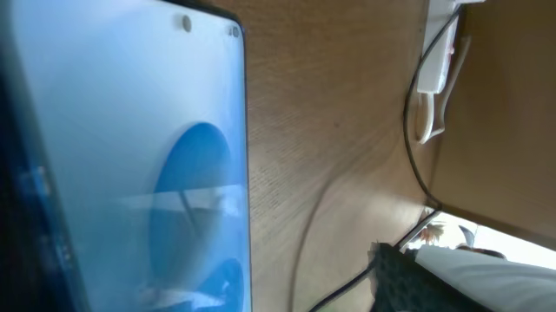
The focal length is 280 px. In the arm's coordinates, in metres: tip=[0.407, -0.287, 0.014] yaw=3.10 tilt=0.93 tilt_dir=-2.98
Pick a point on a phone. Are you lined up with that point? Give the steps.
Phone: pixel (124, 120)
Going straight down, the gripper lands at: (219, 228)
Gap right in the image: about -0.031 m
Gap up in the image: about 0.047 m
Image right, in the arm's axes = (cos(yaw), sin(yaw)) = (cos(3.10), sin(3.10)) = (-0.999, 0.042)
Image up, in the arm's axes = (-sin(yaw), cos(yaw)) = (-0.042, -0.999)
Move = gap right * image right + gap up * image up = -0.031 * (-0.999, 0.042) + 0.047 * (-0.042, -0.999) = (0.029, -0.048) m
New position = tip + move = (0.407, -0.287) + (0.029, -0.048) = (0.436, -0.335) m
Distance to move = sqrt(0.029^2 + (-0.048)^2) = 0.056 m
Lined up (within 0.02 m)? 0.056 >= 0.02, so no
